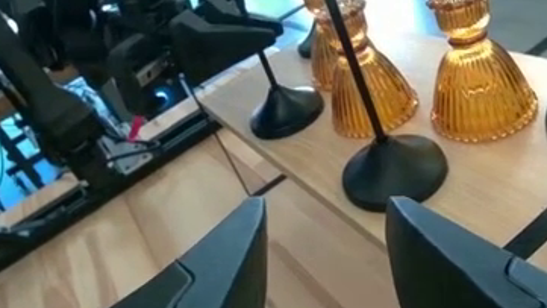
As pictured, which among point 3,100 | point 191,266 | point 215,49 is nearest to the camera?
point 191,266

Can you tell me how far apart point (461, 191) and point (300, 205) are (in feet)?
0.98

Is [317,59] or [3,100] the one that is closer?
[317,59]

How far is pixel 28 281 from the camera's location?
0.67 metres

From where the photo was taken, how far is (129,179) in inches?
30.00

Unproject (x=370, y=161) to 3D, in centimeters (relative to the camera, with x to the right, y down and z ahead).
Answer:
(6.2, 0.5, 31.6)

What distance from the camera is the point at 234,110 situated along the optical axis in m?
0.49

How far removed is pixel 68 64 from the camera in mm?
493

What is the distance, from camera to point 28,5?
0.50 metres

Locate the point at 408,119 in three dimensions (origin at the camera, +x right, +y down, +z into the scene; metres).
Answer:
(0.101, -0.026, 0.365)

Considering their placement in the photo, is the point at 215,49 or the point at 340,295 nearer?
the point at 215,49

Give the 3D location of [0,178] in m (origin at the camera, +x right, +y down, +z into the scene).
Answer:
(-1.184, 0.104, 2.175)

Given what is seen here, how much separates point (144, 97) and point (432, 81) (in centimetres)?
22.7

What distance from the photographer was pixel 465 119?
319mm

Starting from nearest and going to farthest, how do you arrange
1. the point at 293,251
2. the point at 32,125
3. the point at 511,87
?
the point at 511,87
the point at 293,251
the point at 32,125

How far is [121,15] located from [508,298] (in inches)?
16.38

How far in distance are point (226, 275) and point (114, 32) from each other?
402mm

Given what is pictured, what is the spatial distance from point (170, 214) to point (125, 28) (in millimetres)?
307

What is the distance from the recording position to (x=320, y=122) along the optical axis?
41.4 cm

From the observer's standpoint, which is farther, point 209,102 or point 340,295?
point 209,102

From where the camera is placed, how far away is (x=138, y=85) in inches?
14.27

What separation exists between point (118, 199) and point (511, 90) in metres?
0.60

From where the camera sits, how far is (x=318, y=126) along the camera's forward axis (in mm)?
408
